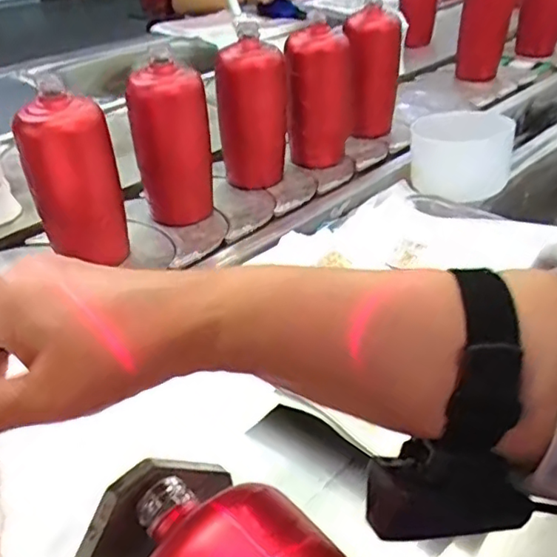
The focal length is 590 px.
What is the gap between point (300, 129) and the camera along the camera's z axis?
817mm

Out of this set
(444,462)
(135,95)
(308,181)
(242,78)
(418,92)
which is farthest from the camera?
(418,92)

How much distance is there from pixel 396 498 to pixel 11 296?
0.599 ft

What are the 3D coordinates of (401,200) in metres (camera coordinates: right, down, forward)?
(0.153, -0.097, 0.737)

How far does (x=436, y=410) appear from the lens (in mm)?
244

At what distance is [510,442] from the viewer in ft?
0.807

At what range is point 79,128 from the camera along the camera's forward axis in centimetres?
55.1

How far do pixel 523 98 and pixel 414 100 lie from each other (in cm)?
21.8

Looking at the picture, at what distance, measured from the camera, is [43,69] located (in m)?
1.307

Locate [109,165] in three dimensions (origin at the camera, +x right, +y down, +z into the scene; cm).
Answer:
(-16.8, -11.2, 58.7)

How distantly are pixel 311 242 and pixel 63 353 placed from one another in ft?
1.498

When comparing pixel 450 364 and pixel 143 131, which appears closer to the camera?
pixel 450 364

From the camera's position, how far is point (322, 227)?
68.9 cm

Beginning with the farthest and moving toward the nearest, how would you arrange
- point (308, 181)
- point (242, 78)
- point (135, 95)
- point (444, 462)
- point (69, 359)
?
point (308, 181) > point (242, 78) > point (135, 95) > point (444, 462) > point (69, 359)

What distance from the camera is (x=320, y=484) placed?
1.446 feet

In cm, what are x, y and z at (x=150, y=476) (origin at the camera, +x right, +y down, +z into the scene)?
(-5.9, 9.1, 27.1)

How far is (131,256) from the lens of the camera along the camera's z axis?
652 mm

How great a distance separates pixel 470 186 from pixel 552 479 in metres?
0.605

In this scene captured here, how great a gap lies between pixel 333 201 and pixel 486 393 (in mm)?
513

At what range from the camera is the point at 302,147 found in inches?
32.76

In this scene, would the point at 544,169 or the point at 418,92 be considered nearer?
the point at 544,169

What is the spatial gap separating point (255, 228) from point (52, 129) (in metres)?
0.240

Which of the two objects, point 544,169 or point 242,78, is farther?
point 544,169
